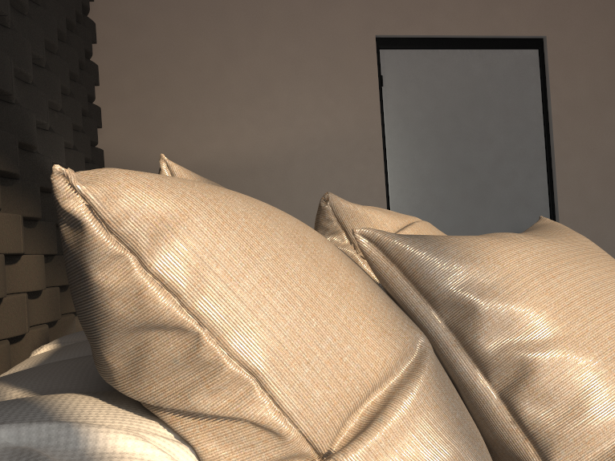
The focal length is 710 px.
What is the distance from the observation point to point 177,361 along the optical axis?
66 centimetres

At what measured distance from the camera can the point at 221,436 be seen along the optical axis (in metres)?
0.68

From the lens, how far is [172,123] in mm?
3652

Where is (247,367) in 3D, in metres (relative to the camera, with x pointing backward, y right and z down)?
(-0.66, -0.05, 0.13)

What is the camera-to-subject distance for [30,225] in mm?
2095

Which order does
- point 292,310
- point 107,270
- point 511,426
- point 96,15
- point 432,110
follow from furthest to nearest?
1. point 432,110
2. point 96,15
3. point 511,426
4. point 292,310
5. point 107,270

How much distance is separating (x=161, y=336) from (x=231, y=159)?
121 inches

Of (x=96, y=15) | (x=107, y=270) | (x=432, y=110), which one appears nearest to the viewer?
(x=107, y=270)

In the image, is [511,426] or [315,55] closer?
[511,426]

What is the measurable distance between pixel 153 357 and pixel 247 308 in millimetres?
97

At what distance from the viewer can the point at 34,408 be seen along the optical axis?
73cm

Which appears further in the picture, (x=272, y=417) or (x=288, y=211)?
(x=288, y=211)

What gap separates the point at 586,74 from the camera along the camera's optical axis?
12.9 feet

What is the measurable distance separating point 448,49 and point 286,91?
952mm

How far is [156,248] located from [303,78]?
3.21 meters

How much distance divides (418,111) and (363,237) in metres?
3.17

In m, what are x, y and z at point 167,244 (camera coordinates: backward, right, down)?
(-0.64, -0.12, 0.01)

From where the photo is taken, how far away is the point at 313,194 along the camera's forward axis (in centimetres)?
372

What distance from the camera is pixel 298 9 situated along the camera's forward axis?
3.75m

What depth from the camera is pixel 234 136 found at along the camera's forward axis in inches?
145

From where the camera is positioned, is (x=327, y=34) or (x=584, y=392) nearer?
(x=584, y=392)

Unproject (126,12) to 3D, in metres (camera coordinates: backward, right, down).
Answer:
(-3.65, -0.89, -1.08)

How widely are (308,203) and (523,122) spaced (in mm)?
1325
